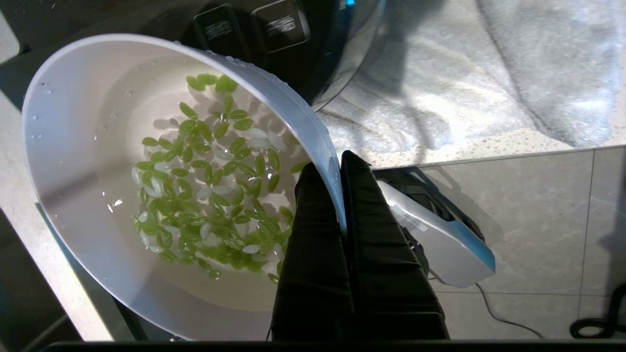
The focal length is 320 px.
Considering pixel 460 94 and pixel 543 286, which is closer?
pixel 460 94

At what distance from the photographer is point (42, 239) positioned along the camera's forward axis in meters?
0.59

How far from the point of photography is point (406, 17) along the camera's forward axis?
0.28 meters

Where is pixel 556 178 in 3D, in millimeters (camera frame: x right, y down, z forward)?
(929, -1, 1197)

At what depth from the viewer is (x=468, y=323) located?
157.1 cm

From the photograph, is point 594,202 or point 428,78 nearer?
point 428,78

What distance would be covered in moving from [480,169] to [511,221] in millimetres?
278

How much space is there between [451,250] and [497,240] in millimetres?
404

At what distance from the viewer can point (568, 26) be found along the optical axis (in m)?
0.23

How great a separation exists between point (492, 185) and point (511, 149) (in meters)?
1.08

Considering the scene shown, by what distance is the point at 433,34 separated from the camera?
284mm

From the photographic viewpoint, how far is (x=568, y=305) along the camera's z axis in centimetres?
139.0

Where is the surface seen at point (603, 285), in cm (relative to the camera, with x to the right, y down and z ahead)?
(121.7, 44.6, 131.3)

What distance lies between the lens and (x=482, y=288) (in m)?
1.47

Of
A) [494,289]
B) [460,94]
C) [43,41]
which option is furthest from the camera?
[494,289]

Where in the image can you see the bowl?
[73,122]

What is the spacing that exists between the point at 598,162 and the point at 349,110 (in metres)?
1.28

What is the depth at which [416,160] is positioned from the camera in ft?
1.16
